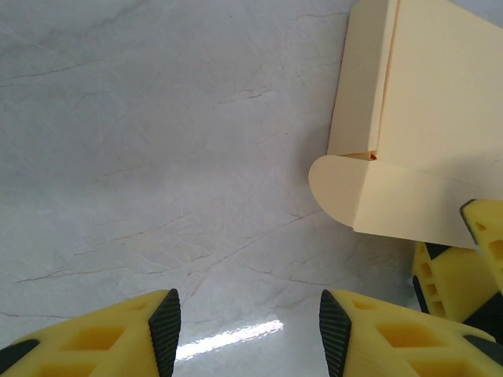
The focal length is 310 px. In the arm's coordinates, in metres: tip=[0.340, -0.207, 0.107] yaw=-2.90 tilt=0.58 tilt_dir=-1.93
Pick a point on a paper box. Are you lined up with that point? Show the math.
Paper box: at (416, 149)
Going straight down, the gripper lands at: (194, 254)
Error right in the picture ≈ 0.116 m
Error up in the picture ≈ 0.059 m
Picture right, in the arm's axes = (cos(yaw), sin(yaw)) = (cos(-2.90), sin(-2.90)) = (-0.971, -0.239)
Picture up, in the arm's axes = (-sin(yaw), cos(yaw)) = (0.239, -0.971)
Move = error right × picture right + error up × picture up = 0.116 × (-0.971, -0.239) + 0.059 × (0.239, -0.971) = (-0.099, -0.085) m
Goal = tip + move = (0.340, -0.207) + (-0.099, -0.085) = (0.241, -0.292) m
Length of the move = √((-0.099)² + (-0.085)²) = 0.130 m
Lined up (within 0.02 m)? 0.130 ≥ 0.02, so no
